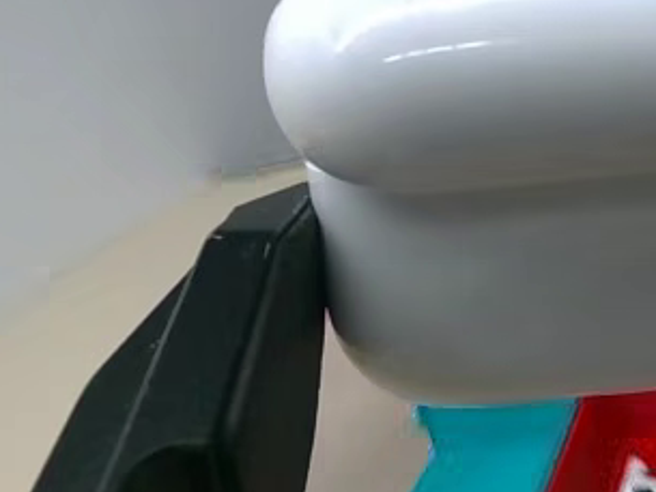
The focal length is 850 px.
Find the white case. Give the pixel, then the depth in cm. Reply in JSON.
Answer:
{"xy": [547, 166], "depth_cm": 7.4}

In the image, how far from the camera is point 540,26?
69 millimetres

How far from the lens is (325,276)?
93 millimetres

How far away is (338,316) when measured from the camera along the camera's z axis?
0.305 ft

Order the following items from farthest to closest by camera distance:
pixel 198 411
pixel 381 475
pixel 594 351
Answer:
pixel 381 475 → pixel 594 351 → pixel 198 411

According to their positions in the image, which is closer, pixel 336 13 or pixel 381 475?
pixel 336 13

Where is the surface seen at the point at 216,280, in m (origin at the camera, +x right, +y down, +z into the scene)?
(-0.009, 0.003, 0.077)

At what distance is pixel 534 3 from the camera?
0.070 meters

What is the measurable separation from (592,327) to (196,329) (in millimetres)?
40

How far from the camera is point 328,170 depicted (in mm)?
80

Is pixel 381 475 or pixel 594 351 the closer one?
pixel 594 351

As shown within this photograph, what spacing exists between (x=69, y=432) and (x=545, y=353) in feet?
0.152

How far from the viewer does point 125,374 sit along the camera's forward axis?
7.0cm

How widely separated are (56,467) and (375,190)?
0.035 meters

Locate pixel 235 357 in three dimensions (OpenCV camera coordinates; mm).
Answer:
(-7, 8, 69)

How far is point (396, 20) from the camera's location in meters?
0.072

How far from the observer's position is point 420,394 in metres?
0.094

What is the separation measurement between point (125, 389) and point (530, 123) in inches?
1.53
